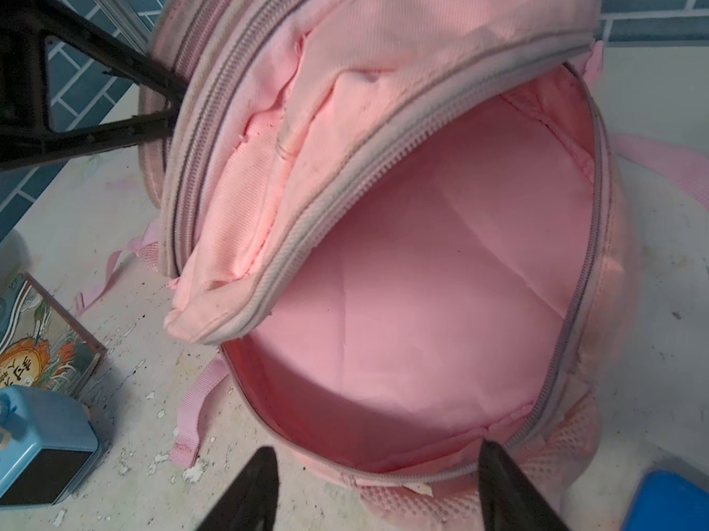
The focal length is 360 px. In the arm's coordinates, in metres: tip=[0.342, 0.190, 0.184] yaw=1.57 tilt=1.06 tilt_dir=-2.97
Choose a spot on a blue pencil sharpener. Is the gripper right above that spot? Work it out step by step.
Blue pencil sharpener: pixel (25, 435)
Spot straight below the gripper: (447, 484)
Error right in the picture ≈ -0.309 m
Error up in the picture ≈ 0.034 m
Picture right, in the arm's axes = (cos(yaw), sin(yaw)) = (cos(1.57), sin(1.57)) = (0.001, 1.000)
Picture up, in the arm's axes = (-sin(yaw), cos(yaw)) = (-1.000, 0.001)
Move = error right * picture right + error up * picture up = -0.309 * (0.001, 1.000) + 0.034 * (-1.000, 0.001) = (-0.034, -0.309) m
New position = tip + move = (0.342, 0.190) + (-0.034, -0.309) = (0.308, -0.119) m
Distance to move = sqrt((-0.034)^2 + (-0.309)^2) = 0.311 m
Lined up (within 0.02 m)? 0.311 >= 0.02, so no
